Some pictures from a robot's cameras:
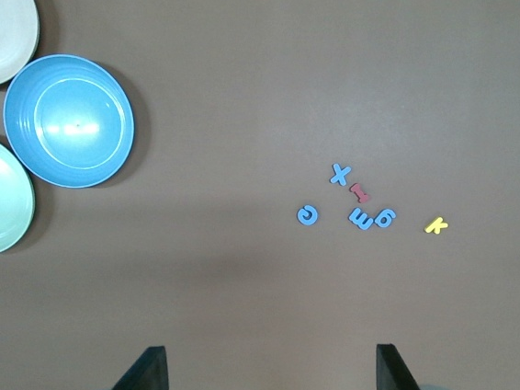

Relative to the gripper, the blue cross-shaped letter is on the right.
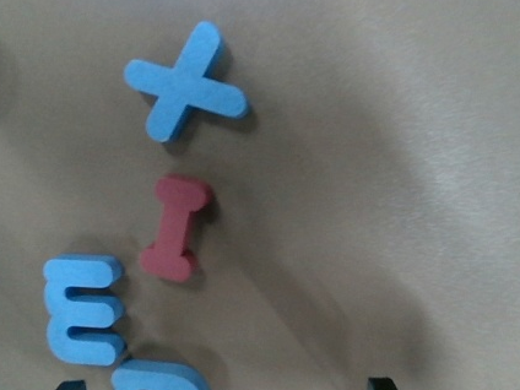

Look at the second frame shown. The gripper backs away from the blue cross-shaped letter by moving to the right.
